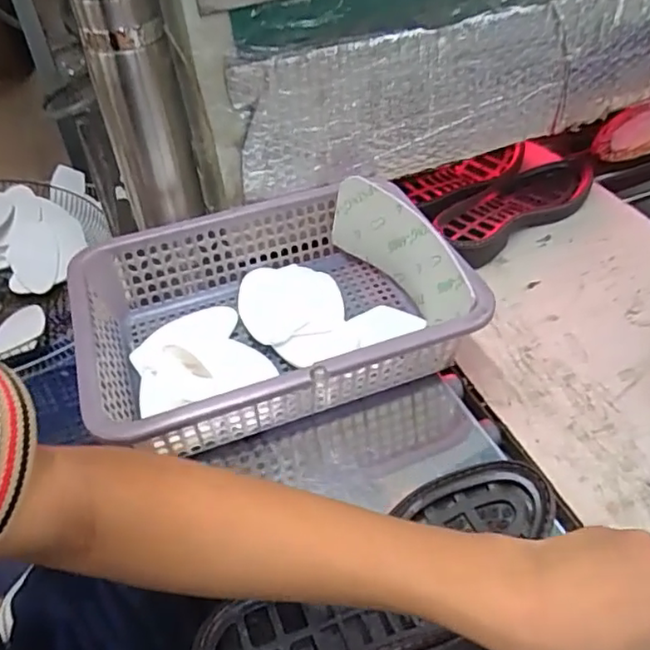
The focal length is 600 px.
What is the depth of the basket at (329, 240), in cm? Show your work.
Endpoints: (77, 394), (490, 288)
Actual size ≈ 38.6 cm
Size in the image = √((490 − 77)² + (394 − 288)²) = 426 px
Distance from the camera = focal length × actual size ÷ size in the image = 600 × 38.6 ÷ 426 = 54.4 cm
